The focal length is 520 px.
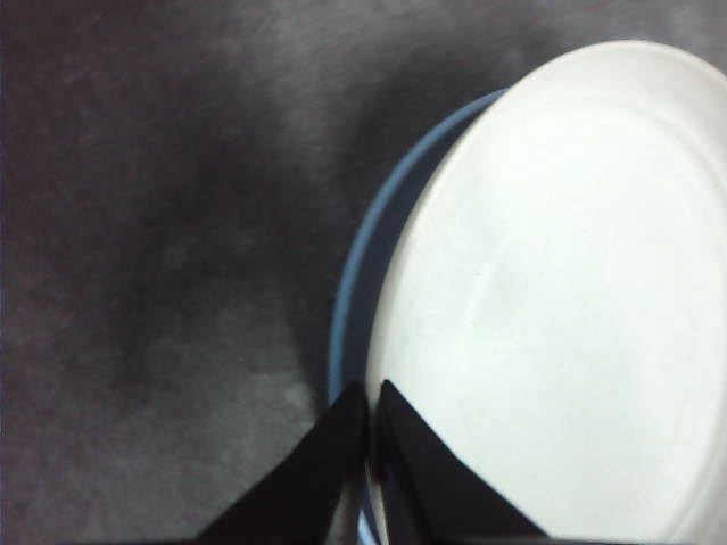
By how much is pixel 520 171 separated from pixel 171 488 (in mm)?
134

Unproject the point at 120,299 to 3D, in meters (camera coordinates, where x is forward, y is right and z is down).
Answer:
(0.151, -0.070, 0.008)

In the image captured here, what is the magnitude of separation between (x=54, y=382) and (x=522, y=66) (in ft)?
0.645

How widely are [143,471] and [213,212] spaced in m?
0.078

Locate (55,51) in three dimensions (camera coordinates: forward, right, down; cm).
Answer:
(14.9, -8.8, -6.3)

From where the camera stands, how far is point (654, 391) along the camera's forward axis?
0.563 feet

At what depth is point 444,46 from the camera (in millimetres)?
194

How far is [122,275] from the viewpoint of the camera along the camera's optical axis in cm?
15.2

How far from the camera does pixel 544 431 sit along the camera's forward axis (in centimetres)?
15.3

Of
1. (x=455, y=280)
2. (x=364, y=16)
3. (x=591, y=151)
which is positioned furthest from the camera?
(x=364, y=16)

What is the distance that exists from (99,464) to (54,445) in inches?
0.51

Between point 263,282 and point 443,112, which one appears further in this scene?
point 443,112

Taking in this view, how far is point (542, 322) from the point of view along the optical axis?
0.150m

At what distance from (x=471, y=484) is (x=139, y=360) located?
0.359 ft

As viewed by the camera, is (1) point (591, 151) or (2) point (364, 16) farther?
(2) point (364, 16)

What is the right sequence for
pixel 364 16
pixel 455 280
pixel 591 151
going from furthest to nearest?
pixel 364 16 > pixel 591 151 > pixel 455 280

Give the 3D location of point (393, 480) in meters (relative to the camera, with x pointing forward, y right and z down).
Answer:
(0.094, 0.005, 0.038)

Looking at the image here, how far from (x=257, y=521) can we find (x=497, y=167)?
101 mm

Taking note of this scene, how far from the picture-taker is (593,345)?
0.520 ft

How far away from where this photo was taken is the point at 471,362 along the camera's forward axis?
140 mm

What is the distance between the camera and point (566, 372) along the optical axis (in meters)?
0.155

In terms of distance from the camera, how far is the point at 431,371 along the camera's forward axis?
133 millimetres
